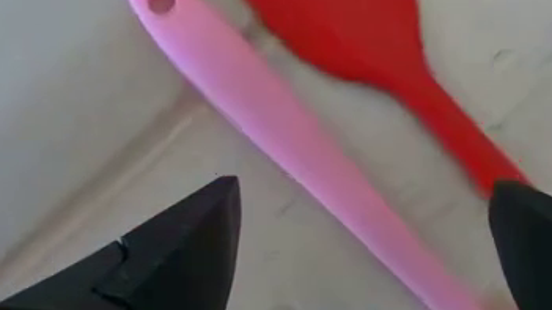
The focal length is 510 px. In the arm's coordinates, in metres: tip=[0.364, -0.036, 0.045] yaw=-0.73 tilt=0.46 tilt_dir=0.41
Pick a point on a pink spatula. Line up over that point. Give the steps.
Pink spatula: pixel (285, 137)
Where the gripper would land: (334, 187)
Offset right in the image ≈ -0.014 m
Offset up in the image ≈ 0.014 m
Image right, in the arm's axes = (cos(yaw), sin(yaw)) = (cos(-0.73), sin(-0.73)) = (0.745, -0.667)
Image up, in the arm's axes = (-sin(yaw), cos(yaw)) = (0.667, 0.745)
Move = offset right × image right + offset up × image up = -0.014 × (0.745, -0.667) + 0.014 × (0.667, 0.745) = (-0.001, 0.020) m
Goal = tip + move = (0.364, -0.036) + (-0.001, 0.020) = (0.363, -0.016) m
Distance to move = √((-0.001)² + 0.020²) = 0.02002 m
Lined up before the move (within 0.02 m)? 0.02002 ≥ 0.02, so no
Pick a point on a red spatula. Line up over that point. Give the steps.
Red spatula: pixel (342, 21)
Where the gripper would land: (334, 187)
Offset right in the image ≈ 0.000 m
Offset up in the image ≈ 0.046 m
Image right, in the arm's axes = (cos(yaw), sin(yaw)) = (cos(-0.73), sin(-0.73)) = (0.745, -0.667)
Image up, in the arm's axes = (-sin(yaw), cos(yaw)) = (0.667, 0.745)
Move = offset right × image right + offset up × image up = 0.000 × (0.745, -0.667) + 0.046 × (0.667, 0.745) = (0.031, 0.034) m
Goal = tip + move = (0.364, -0.036) + (0.031, 0.034) = (0.395, -0.002) m
Distance to move = √(0.031² + 0.034²) = 0.046 m
Lined up before the move (within 0.02 m)? 0.046 ≥ 0.02, so no
